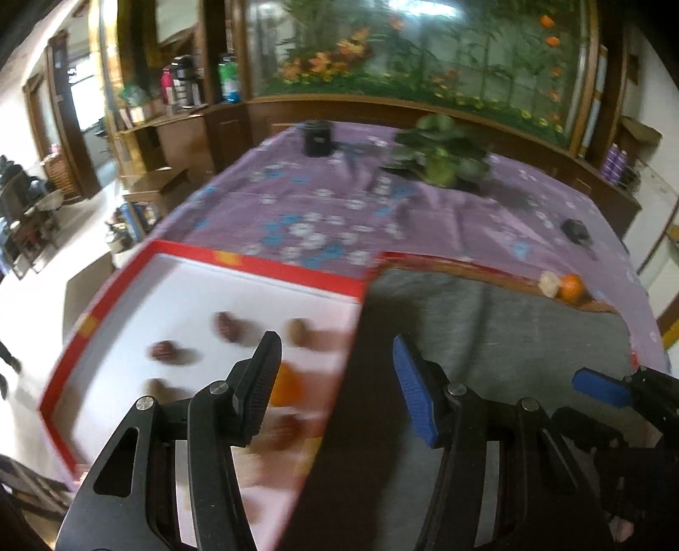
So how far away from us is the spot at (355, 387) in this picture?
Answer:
17.7 centimetres
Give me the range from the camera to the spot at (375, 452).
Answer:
14.3 centimetres
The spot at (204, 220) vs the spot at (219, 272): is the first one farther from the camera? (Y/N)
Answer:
Y
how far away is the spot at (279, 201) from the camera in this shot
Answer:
35.1 centimetres
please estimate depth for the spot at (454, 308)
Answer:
22.3 centimetres
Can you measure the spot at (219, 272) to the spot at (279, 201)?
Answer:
14.7 centimetres
